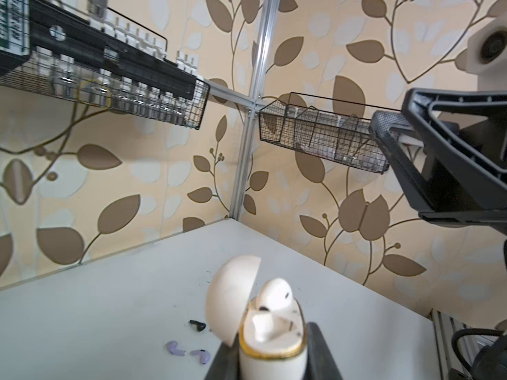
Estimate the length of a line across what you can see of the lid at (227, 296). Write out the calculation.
Actual span ≈ 1.4 cm
Opposite edges: (208, 289), (247, 303)
Span in the image = sqrt((247 - 208)^2 + (303 - 289)^2) = 41 px
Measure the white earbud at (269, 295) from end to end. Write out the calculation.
Actual span ≈ 1.4 cm
Opposite edges: (256, 299), (291, 290)
Span in the image = sqrt((291 - 256)^2 + (299 - 290)^2) = 36 px
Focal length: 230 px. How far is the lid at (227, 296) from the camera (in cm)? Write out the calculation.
Distance from the camera = focal length * actual span / span in the image = 230 * 1.4 / 41 = 7.9 cm
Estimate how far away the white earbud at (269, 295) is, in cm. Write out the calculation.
Distance from the camera = focal length * actual span / span in the image = 230 * 1.4 / 36 = 8.9 cm
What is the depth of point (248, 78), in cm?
79.5
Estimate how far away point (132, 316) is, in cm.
41.0
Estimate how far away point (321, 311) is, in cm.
53.2
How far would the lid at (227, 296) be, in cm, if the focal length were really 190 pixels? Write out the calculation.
Distance from the camera = focal length * actual span / span in the image = 190 * 1.4 / 41 = 6.5 cm
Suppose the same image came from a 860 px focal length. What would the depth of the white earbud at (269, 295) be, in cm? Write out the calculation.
Distance from the camera = focal length * actual span / span in the image = 860 * 1.4 / 36 = 33.4 cm
